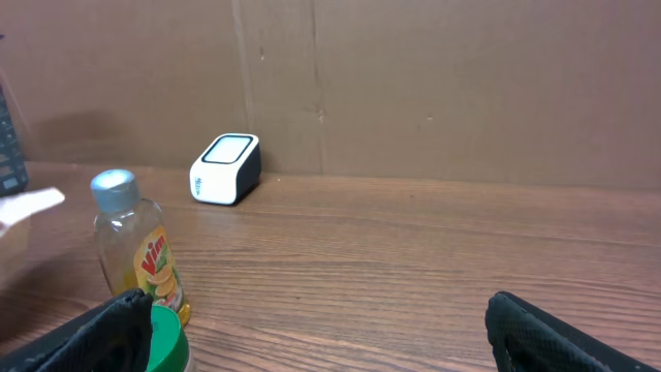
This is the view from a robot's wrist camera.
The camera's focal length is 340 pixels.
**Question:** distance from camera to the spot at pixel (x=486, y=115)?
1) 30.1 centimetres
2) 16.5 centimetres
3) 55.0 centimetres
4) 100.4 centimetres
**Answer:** 3)

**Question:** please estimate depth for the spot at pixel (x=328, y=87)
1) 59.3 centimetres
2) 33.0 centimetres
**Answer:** 1)

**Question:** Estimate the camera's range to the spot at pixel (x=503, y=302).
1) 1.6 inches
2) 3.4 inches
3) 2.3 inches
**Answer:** 2)

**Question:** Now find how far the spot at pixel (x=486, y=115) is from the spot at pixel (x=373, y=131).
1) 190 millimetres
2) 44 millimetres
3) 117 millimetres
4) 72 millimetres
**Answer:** 1)

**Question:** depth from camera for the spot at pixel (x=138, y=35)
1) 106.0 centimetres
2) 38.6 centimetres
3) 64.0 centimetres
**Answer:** 3)

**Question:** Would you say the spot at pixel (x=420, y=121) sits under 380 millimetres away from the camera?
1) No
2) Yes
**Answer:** 1)

